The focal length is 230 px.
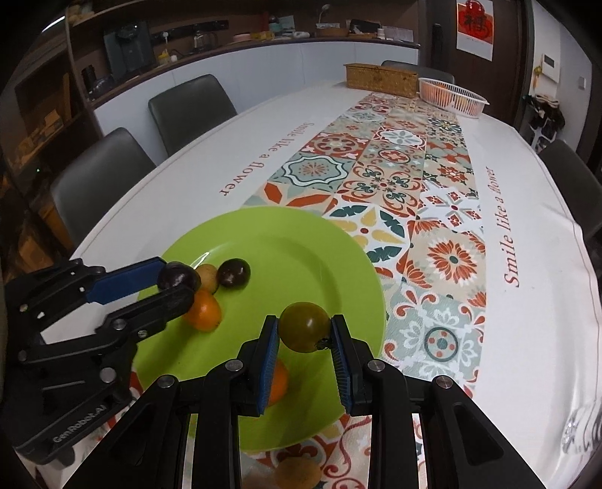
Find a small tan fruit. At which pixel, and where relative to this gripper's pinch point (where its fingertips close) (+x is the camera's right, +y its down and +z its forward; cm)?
[208,277], offset (-8.2, -2.1, 5.3)

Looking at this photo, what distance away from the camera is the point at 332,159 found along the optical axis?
1.068ft

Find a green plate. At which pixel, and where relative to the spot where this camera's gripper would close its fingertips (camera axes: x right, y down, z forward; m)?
(301,245), offset (-0.004, -0.049, 0.082)

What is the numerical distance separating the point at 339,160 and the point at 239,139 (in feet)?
0.753

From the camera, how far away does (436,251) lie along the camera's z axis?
8.21 inches

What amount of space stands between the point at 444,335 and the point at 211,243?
23.1 cm

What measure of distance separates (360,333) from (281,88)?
5.443ft

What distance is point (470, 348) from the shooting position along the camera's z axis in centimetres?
14.7

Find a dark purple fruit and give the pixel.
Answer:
(178, 275)

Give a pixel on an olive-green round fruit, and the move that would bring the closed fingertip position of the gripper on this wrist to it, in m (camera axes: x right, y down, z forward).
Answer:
[305, 326], offset (-0.001, -0.005, -0.023)

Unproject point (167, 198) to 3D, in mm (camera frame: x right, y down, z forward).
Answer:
(-218, -98, 316)

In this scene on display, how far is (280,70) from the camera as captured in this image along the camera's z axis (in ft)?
3.856

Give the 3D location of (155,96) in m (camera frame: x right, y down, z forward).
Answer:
(-0.605, -0.659, 0.618)

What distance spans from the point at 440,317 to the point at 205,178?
1.206 ft

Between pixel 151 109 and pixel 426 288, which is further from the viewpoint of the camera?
pixel 151 109

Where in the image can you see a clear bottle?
[581,429]

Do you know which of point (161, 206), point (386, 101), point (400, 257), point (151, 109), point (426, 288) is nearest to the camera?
point (426, 288)

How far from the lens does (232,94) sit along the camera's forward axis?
96.9 cm

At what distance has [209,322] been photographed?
0.164m

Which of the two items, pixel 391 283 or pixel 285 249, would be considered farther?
pixel 285 249

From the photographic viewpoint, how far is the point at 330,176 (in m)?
0.299

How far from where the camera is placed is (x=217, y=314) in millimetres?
167
